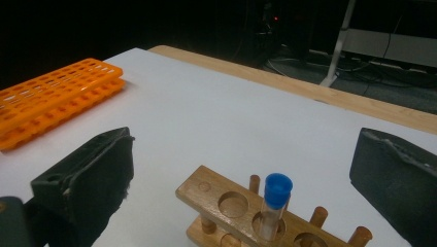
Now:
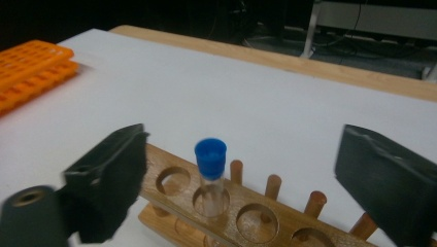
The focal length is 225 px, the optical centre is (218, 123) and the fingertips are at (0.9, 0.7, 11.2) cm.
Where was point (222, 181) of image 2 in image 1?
[282, 211]
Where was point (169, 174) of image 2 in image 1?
[227, 198]
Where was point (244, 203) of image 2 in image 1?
[299, 231]
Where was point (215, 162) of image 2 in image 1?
[282, 195]
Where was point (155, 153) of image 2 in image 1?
[213, 177]
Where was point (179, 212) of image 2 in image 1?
[243, 234]
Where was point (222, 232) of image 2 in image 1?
out of view
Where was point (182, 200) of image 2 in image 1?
[243, 223]
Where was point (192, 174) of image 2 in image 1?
[250, 200]
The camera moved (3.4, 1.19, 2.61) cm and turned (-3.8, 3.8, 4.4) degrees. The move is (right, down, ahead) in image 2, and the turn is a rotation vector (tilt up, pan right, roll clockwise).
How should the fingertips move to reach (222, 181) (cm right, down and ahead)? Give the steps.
In image 1: (282, 211)
Lens distortion: small
With the camera's turn undone = (282, 211) rotated by (3.8, -3.8, -4.4) degrees = (271, 189)
Parallax in x = 271 - 222 = 49 px
Pixels from centre = 271 - 218 = 53 px
Depth = (focal length * move right - pixels from centre * move ahead) / parallax = (225 * 3.4 - 53 * 2.61) / 49 = (765 - 138.33) / 49 = 626.67 / 49 = 12.8 cm
Right of the camera = (x - centre x) * depth / focal length = (222 - 218) * 12.8 / 225 = 0.2 cm
Down from the camera = (y - centre y) * depth / focal length = (181 - 123) * 12.8 / 225 = 3.3 cm
From the fingertips = (right, down, depth) - fingertips = (0.2, 3.3, 12.8) - (0.9, 0.7, 11.2) = (-0.7, 2.6, 1.6) cm
Would closing now pinch that exact spot? no
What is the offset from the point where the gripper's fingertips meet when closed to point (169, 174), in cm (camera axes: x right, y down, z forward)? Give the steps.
In image 1: (227, 198)
Lens distortion: small
With the camera's turn undone = (227, 198) rotated by (3.8, -3.8, -4.4) degrees = (217, 181)
Parallax in x = 217 - 169 = 48 px
Pixels from centre = 217 - 218 = -1 px
Depth = (focal length * move right - pixels from centre * move ahead) / parallax = (225 * 3.4 - (-1) * 2.61) / 48 = (765 - (-2.61)) / 48 = 767.61 / 48 = 16.0 cm
Right of the camera = (x - centre x) * depth / focal length = (169 - 218) * 16.0 / 225 = -3.5 cm
Down from the camera = (y - centre y) * depth / focal length = (174 - 123) * 16.0 / 225 = 3.6 cm
From the fingertips = (right, down, depth) - fingertips = (-3.5, 3.6, 16.0) - (0.9, 0.7, 11.2) = (-4.4, 2.9, 4.8) cm
Would closing now pinch that exact spot? no
